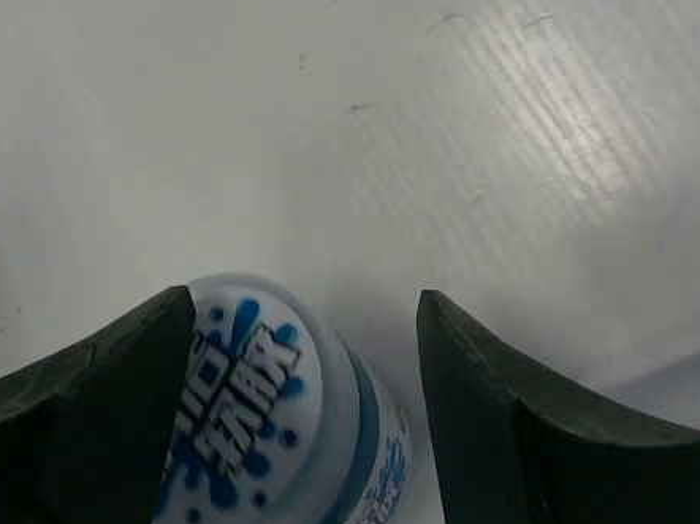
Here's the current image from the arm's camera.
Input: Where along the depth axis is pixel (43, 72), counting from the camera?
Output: 26.0 cm, roughly.
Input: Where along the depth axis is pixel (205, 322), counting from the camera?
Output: 13.8 cm, roughly.
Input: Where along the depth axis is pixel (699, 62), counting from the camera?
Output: 16.0 cm, roughly.
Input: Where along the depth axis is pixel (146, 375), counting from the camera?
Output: 11.6 cm, roughly.
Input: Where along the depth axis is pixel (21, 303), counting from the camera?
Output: 27.3 cm, roughly.
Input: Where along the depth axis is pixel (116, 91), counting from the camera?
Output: 24.3 cm, roughly.
